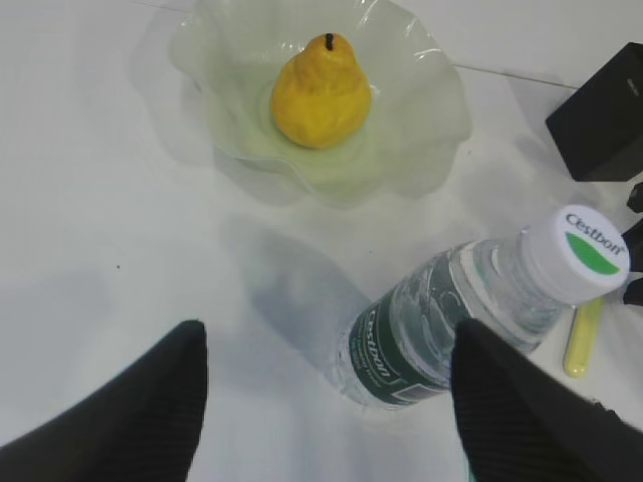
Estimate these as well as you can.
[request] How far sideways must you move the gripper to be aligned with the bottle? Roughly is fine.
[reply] Right: 6 cm.
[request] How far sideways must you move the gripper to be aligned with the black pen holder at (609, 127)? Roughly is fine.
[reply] Right: 24 cm.
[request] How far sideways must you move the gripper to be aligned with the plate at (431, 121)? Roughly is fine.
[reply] Right: 8 cm.
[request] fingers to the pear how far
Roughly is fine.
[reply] About 24 cm.
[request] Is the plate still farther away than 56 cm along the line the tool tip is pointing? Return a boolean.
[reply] False
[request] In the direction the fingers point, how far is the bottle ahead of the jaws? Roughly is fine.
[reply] About 7 cm.
